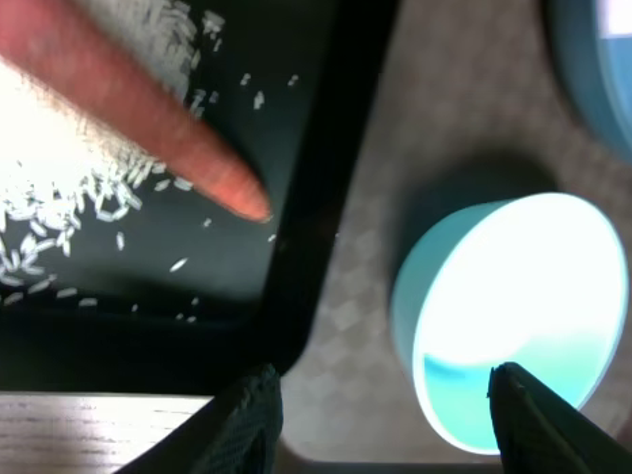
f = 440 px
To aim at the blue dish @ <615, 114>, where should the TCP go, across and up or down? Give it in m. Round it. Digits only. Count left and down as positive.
-0.10, -0.03
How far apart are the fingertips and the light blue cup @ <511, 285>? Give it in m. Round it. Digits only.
0.17
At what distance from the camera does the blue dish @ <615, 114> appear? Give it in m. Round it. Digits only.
0.19
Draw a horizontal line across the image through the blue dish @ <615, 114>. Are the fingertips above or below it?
below
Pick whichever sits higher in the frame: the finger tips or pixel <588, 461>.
the finger tips
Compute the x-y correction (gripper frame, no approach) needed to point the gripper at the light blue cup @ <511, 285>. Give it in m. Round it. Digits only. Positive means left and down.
-0.07, 0.06
